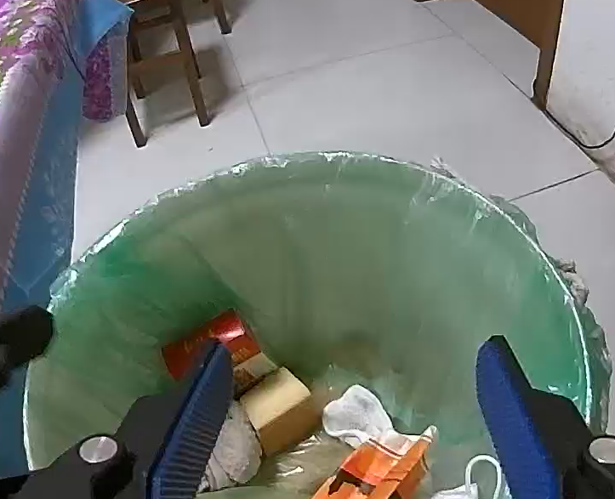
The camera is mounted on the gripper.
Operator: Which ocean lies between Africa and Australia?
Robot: The Indian Ocean
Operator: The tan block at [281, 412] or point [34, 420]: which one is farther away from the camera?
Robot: the tan block at [281, 412]
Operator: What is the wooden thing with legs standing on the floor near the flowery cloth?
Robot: It looks like a wooden stool or chair.
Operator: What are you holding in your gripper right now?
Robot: Nothing, it's open and empty
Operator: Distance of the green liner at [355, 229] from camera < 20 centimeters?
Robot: no
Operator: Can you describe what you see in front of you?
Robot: I'm looking down between my open gripper fingers into a round bin with a green plastic liner and some rubbish at the bottom, with a tiled floor and wooden furniture legs beyond it.
